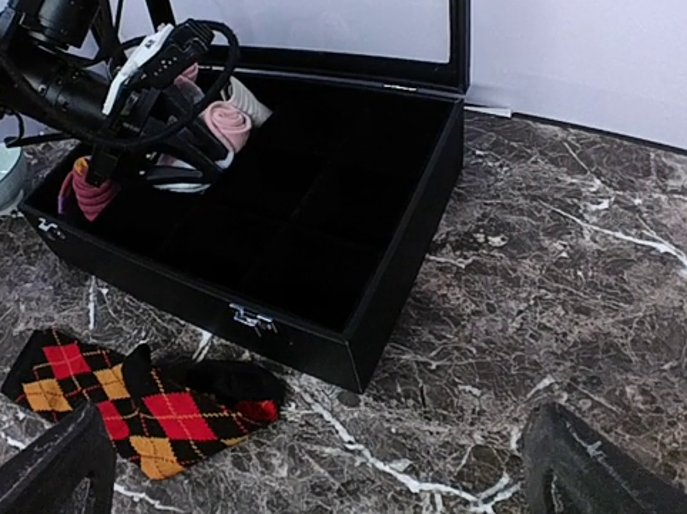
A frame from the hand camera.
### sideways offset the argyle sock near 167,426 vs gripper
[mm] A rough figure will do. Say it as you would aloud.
Left: one hundred one millimetres.

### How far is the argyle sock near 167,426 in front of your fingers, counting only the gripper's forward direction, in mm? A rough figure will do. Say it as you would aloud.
One hundred thirty-three millimetres.

